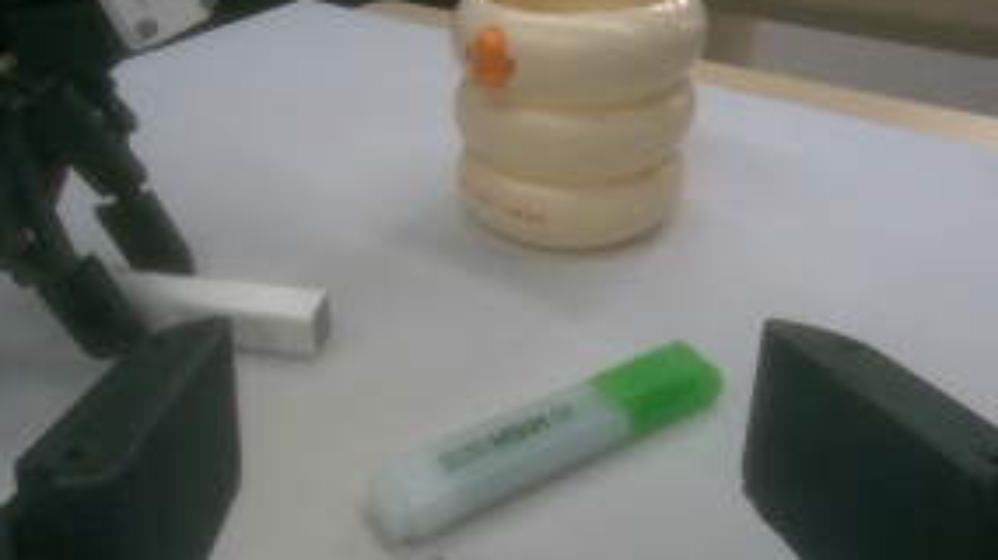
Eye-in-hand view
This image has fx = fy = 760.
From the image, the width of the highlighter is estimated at 0.9 inches.
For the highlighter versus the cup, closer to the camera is the highlighter.
